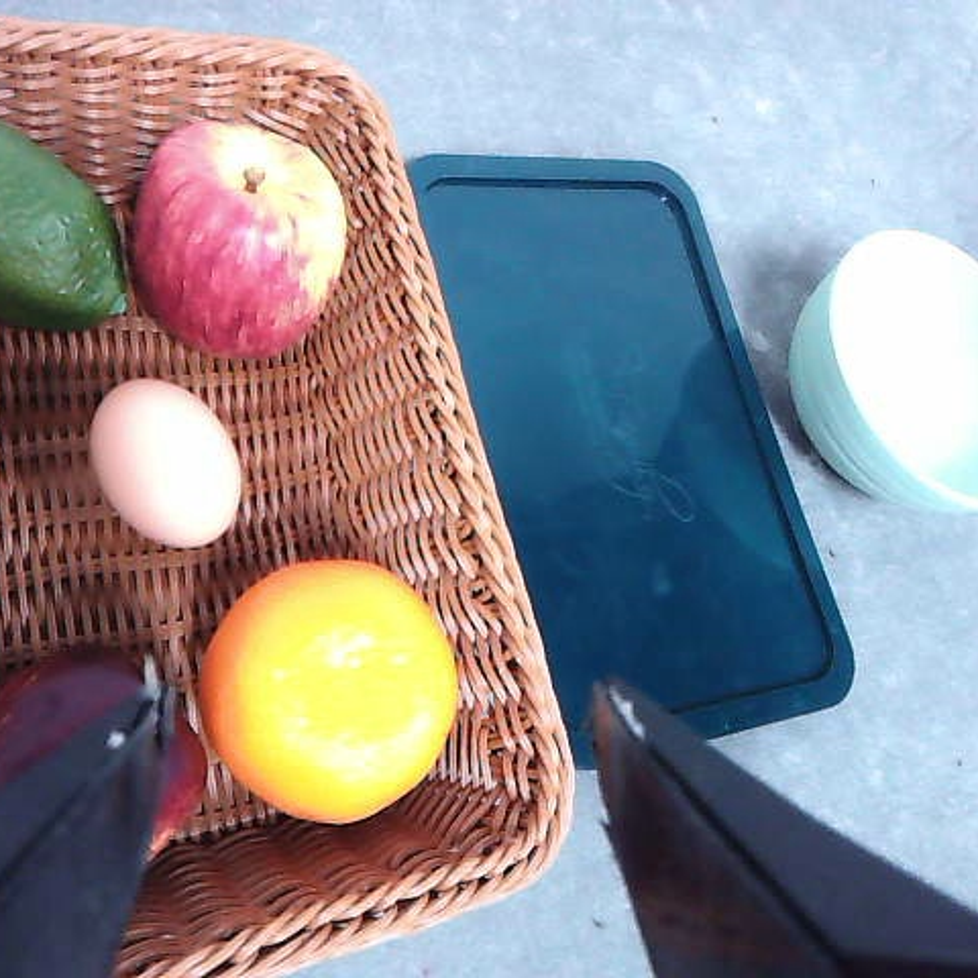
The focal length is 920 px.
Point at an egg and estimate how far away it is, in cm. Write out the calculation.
Pixel: (168, 469)
Edges: (102, 400), (229, 527)
Apparent span = √((229 − 102)² + (527 − 400)²) = 180 px
Physical span ≈ 5.7 cm
Depth = focal length × physical span ÷ apparent span = 920 × 5.7 ÷ 180 = 29.1 cm
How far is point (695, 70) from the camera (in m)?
0.516
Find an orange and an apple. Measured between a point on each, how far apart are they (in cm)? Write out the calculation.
Orange: pixel (331, 691), depth ≈ 26.1 cm
Apple: pixel (239, 212), depth ≈ 28.7 cm
Difference across the image ≈ 14.6 cm
Depth difference = 28.7 − 26.1 = 2.6 cm
Distance = √(difference across the image² + depth difference²) = √(14.6² + 2.6²) = 14.8 cm
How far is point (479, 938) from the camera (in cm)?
32.5
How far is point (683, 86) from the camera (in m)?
0.507
